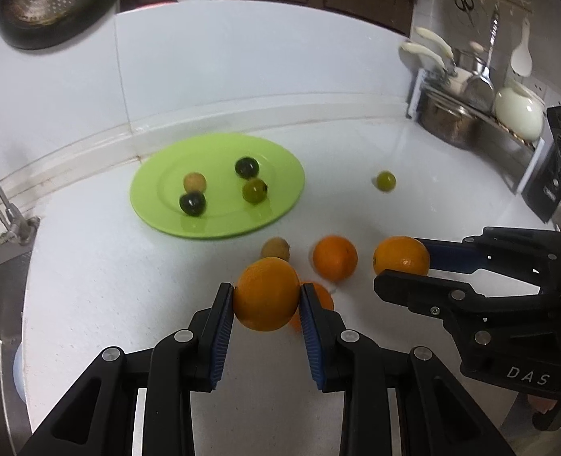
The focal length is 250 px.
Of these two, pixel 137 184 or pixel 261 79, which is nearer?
pixel 137 184

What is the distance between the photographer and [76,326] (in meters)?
0.154

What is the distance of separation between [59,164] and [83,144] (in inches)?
2.12

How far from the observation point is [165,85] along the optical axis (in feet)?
1.006

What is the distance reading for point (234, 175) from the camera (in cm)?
31.5

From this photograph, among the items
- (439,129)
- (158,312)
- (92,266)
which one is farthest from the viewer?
(439,129)

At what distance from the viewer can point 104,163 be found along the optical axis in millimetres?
317

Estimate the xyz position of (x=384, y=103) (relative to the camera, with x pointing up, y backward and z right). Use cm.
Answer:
(32.6, -55.3, 27.8)

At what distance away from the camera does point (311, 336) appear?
0.092 metres

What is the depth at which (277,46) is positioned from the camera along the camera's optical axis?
0.348 meters

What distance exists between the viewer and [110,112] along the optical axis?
0.932 feet

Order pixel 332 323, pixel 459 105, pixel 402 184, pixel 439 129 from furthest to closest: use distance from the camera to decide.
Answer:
pixel 439 129
pixel 459 105
pixel 402 184
pixel 332 323

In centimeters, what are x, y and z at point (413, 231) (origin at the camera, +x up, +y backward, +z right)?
(-0.4, -27.6, 16.5)

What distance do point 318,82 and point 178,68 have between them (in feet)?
0.916

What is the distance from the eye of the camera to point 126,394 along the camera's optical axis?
0.055 meters

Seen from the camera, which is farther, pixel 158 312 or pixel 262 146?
pixel 262 146

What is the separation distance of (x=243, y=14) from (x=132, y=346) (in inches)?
17.97

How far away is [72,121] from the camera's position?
0.251m

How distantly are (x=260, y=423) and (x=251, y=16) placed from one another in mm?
500

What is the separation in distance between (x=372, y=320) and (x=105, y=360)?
19.5 centimetres

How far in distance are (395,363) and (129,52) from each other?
427 mm

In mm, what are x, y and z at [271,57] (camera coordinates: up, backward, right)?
(298, -360, -11)

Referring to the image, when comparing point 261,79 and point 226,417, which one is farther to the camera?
point 261,79
